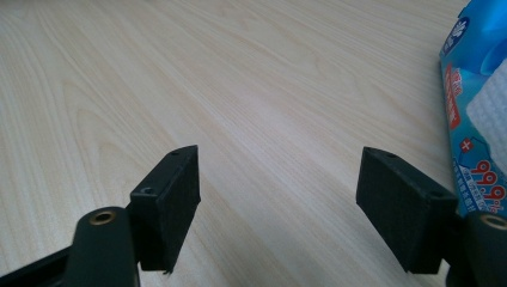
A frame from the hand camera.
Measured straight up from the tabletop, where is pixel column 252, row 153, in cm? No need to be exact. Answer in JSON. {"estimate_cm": 0}
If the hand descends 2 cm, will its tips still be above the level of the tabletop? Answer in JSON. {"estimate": true}
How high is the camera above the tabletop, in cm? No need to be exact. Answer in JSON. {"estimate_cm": 13}
